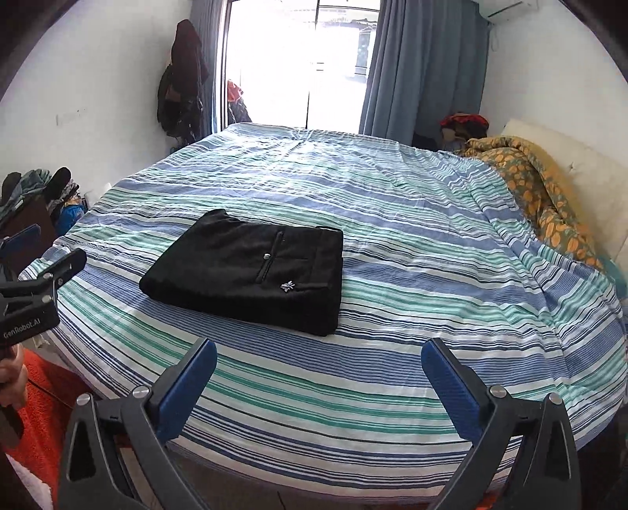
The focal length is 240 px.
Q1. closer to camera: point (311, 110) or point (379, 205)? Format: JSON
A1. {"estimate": "point (379, 205)"}

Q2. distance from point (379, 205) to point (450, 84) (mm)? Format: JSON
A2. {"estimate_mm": 2201}

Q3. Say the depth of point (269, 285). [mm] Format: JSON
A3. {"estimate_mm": 349}

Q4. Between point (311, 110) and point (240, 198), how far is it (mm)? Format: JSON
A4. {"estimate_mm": 2382}

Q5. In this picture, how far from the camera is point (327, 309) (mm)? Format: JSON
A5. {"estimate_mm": 336}

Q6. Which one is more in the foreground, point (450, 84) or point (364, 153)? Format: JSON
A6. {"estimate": "point (364, 153)"}

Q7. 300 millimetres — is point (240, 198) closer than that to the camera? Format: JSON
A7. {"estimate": false}

